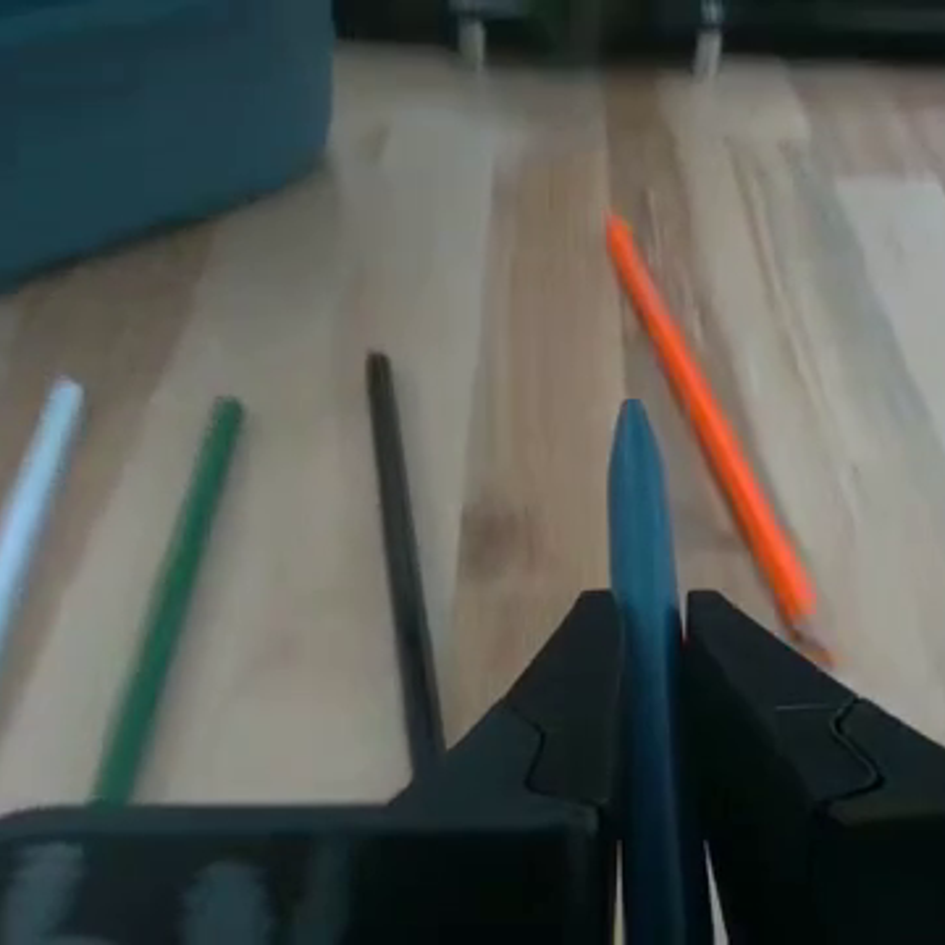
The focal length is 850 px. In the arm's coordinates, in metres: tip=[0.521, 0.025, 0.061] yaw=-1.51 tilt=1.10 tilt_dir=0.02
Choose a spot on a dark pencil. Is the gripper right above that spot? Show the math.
Dark pencil: pixel (402, 568)
Going straight down, the gripper lands at: (651, 619)
Gap right in the picture: about -0.044 m
Gap up in the picture: about 0.058 m
Picture right, in the arm's axes = (cos(yaw), sin(yaw)) = (cos(-1.51), sin(-1.51)) = (0.061, -0.998)
Picture up, in the arm's axes = (-sin(yaw), cos(yaw)) = (0.998, 0.061)
Move = gap right * picture right + gap up * picture up = -0.044 * (0.061, -0.998) + 0.058 * (0.998, 0.061) = (0.055, 0.047) m
Goal = tip + move = (0.521, 0.025) + (0.055, 0.047) = (0.576, 0.072) m
Length of the move = sqrt(0.055^2 + 0.047^2) = 0.072 m
Lined up (within 0.02 m)? 0.072 >= 0.02, so no
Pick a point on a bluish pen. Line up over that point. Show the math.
Bluish pen: pixel (633, 486)
Going straight down, the gripper lands at: (651, 619)
Gap right in the picture: about -0.002 m
Gap up in the picture: about 0.018 m
Picture right, in the arm's axes = (cos(yaw), sin(yaw)) = (cos(-1.51), sin(-1.51)) = (0.061, -0.998)
Picture up, in the arm's axes = (-sin(yaw), cos(yaw)) = (0.998, 0.061)
Move = gap right * picture right + gap up * picture up = -0.002 * (0.061, -0.998) + 0.018 * (0.998, 0.061) = (0.018, 0.003) m
Goal = tip + move = (0.521, 0.025) + (0.018, 0.003) = (0.539, 0.028) m
Length of the move = sqrt(0.018^2 + 0.003^2) = 0.018 m
Lined up to begin with (within 0.02 m)? 0.018 < 0.02, so yes
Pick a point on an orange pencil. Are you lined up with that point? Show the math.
Orange pencil: pixel (710, 450)
Going straight down, the gripper lands at: (651, 619)
Gap right in the picture: about 0.033 m
Gap up in the picture: about 0.100 m
Picture right, in the arm's axes = (cos(yaw), sin(yaw)) = (cos(-1.51), sin(-1.51)) = (0.061, -0.998)
Picture up, in the arm's axes = (-sin(yaw), cos(yaw)) = (0.998, 0.061)
Move = gap right * picture right + gap up * picture up = 0.033 * (0.061, -0.998) + 0.100 * (0.998, 0.061) = (0.102, -0.027) m
Goal = tip + move = (0.521, 0.025) + (0.102, -0.027) = (0.623, -0.002) m
Length of the move = sqrt(0.102^2 + (-0.027)^2) = 0.106 m
Lined up (within 0.02 m)? 0.106 >= 0.02, so no
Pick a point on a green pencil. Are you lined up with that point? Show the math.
Green pencil: pixel (174, 591)
Going straight down, the gripper lands at: (651, 619)
Gap right in the picture: about -0.094 m
Gap up in the picture: about 0.050 m
Picture right, in the arm's axes = (cos(yaw), sin(yaw)) = (cos(-1.51), sin(-1.51)) = (0.061, -0.998)
Picture up, in the arm's axes = (-sin(yaw), cos(yaw)) = (0.998, 0.061)
Move = gap right * picture right + gap up * picture up = -0.094 * (0.061, -0.998) + 0.050 * (0.998, 0.061) = (0.044, 0.097) m
Goal = tip + move = (0.521, 0.025) + (0.044, 0.097) = (0.565, 0.122) m
Length of the move = sqrt(0.044^2 + 0.097^2) = 0.107 m
Lined up (within 0.02 m)? 0.107 >= 0.02, so no
